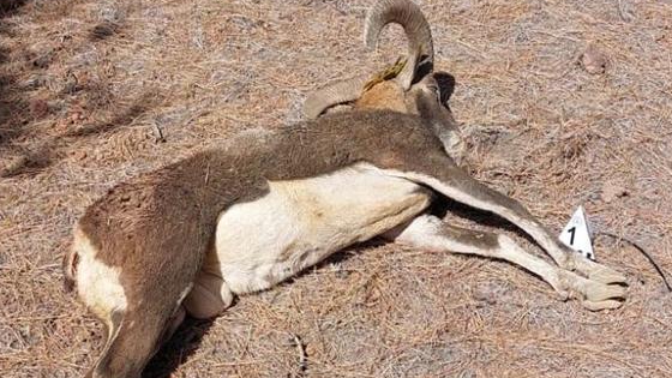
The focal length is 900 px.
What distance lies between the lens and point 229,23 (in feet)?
22.8

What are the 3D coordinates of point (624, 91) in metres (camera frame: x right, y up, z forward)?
(1.93, 0.65, 6.01)

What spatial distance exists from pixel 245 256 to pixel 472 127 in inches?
76.4

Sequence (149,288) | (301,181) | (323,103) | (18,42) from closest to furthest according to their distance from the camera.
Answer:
(149,288) → (301,181) → (323,103) → (18,42)

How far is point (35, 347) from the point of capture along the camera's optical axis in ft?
14.4

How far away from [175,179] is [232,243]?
1.41ft

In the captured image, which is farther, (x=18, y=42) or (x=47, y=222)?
(x=18, y=42)

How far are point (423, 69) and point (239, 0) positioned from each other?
76.1 inches

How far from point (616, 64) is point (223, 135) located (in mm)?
2760

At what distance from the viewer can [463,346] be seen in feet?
14.5

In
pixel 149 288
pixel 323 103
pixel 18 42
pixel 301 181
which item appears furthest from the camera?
pixel 18 42

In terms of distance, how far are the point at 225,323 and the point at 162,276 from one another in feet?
1.87

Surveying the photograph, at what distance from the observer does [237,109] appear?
6.08 metres

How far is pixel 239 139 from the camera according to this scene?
4875 millimetres

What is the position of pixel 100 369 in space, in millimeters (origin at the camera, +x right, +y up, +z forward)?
(-1030, -786, 3900)

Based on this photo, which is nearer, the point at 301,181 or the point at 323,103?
the point at 301,181

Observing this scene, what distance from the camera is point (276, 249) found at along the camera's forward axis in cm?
471

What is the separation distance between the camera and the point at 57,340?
4.42 meters

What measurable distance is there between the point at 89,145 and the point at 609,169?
3255 mm

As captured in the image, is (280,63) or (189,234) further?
(280,63)

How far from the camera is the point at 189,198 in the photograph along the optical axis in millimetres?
4431

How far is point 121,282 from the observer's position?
4.15 meters

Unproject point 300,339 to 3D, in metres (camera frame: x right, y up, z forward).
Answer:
(-0.18, -0.76, 4.50)
